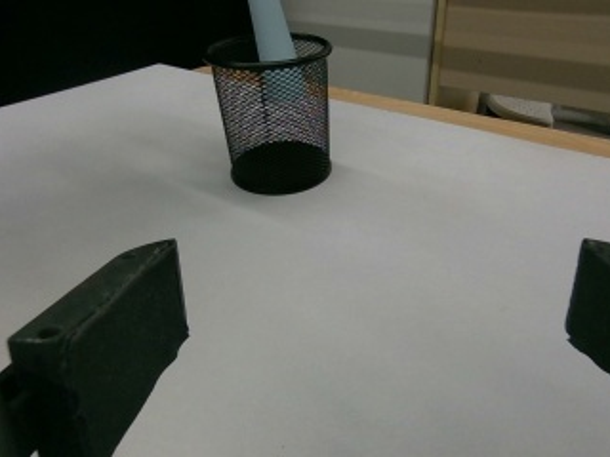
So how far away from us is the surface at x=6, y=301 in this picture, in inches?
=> 9.6 inches or so.
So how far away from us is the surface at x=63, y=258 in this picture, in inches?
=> 10.7 inches or so.
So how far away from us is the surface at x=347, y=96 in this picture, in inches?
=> 21.7 inches or so.
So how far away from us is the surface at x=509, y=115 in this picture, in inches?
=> 70.0 inches or so.
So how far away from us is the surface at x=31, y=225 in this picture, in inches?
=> 12.1 inches or so.
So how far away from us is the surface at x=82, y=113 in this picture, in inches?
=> 19.4 inches or so.
